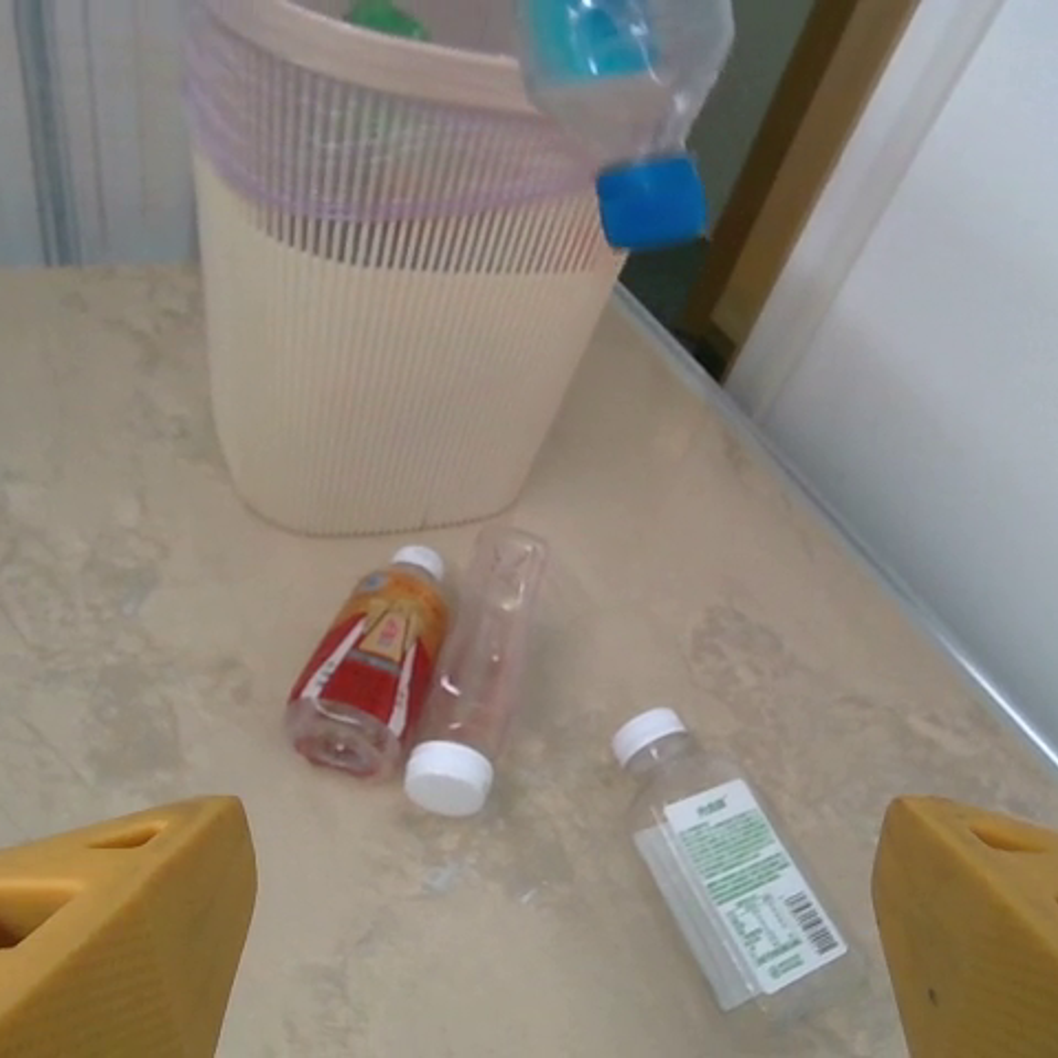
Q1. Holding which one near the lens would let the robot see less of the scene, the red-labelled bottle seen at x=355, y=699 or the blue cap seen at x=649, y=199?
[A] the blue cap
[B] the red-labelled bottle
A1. [B]

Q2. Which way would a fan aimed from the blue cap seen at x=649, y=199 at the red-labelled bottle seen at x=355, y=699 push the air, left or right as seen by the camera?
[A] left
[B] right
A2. [A]

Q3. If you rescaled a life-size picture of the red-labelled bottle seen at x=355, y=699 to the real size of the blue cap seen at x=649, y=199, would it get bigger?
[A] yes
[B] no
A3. [B]

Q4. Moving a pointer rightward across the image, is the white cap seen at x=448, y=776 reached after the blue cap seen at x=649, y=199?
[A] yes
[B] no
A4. [B]

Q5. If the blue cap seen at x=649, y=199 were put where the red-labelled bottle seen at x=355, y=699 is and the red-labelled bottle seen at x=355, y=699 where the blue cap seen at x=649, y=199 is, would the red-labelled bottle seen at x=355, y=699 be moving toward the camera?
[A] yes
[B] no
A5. [A]

